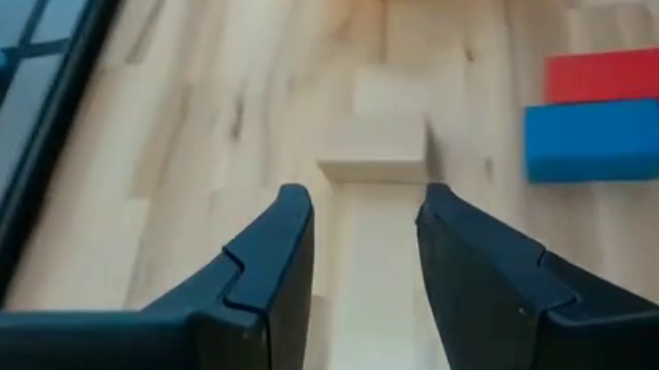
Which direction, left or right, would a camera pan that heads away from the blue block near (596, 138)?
left
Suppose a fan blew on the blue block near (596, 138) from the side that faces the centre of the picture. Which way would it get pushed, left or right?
right
